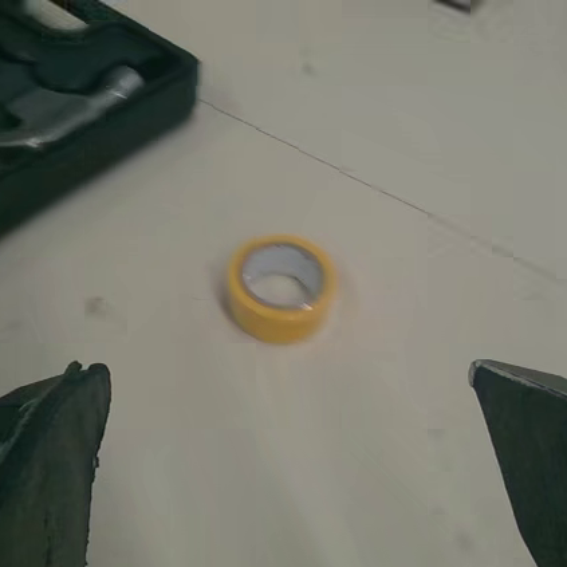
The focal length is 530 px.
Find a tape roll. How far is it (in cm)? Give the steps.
Location: (287, 255)
Edge pixels: (228, 288), (335, 288)
Apparent span = 335 - 228 = 107 px
True span ≈ 4.5 cm
Distance = focal length * true span / apparent span = 530 * 4.5 / 107 = 22.3 cm
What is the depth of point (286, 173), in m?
0.269
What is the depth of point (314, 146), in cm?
28.2
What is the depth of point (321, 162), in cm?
27.5
